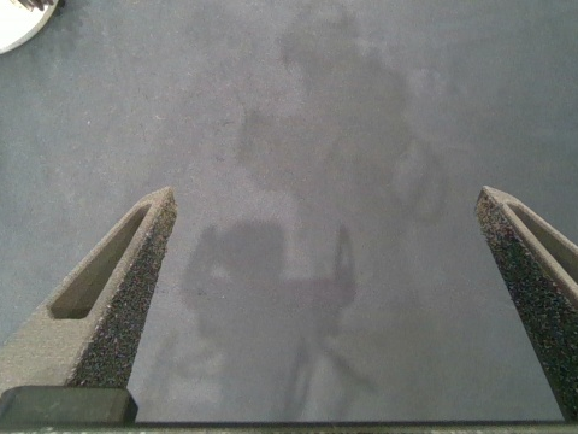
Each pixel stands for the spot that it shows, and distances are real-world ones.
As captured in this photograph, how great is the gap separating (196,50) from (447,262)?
257mm

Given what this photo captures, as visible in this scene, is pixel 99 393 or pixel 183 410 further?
pixel 183 410

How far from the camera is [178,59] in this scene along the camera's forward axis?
296 millimetres

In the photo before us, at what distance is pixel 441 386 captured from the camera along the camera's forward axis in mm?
311

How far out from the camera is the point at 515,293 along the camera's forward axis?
103 mm

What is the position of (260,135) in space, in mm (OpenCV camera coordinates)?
(-22, -63, 301)

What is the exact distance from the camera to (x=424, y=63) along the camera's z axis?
0.32 metres

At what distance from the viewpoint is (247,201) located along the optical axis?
0.981 feet

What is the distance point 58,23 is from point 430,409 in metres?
0.41

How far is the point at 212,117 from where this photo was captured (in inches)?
11.73

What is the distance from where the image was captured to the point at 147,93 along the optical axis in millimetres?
294

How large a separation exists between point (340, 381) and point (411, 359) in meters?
0.06

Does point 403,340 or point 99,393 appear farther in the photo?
point 403,340

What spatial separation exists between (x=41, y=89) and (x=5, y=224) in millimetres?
102

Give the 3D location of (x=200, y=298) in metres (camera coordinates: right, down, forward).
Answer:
(-0.067, 0.061, 0.295)

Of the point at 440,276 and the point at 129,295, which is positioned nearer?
the point at 129,295

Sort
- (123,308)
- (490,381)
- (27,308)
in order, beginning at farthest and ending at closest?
(490,381) > (27,308) > (123,308)

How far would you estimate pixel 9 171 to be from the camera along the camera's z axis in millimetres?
283

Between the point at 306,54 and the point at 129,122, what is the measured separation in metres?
0.14

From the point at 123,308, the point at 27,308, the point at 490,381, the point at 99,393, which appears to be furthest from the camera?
the point at 490,381

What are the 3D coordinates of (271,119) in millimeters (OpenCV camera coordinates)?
(-14, -75, 302)

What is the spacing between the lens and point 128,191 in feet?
0.95

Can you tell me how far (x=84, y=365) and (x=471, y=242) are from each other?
30.7 cm
